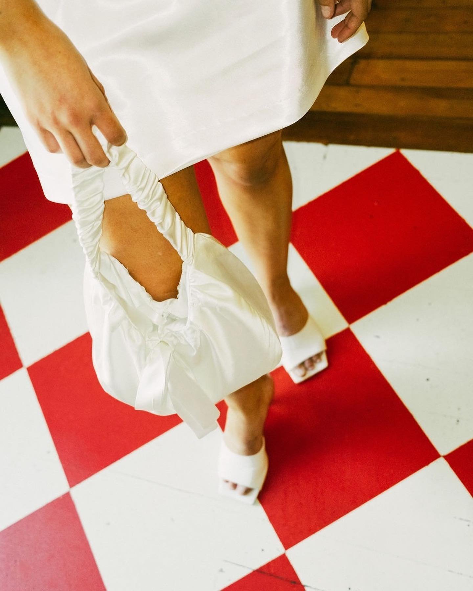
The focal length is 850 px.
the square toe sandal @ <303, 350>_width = 0.09 m
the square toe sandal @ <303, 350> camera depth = 1.56 m
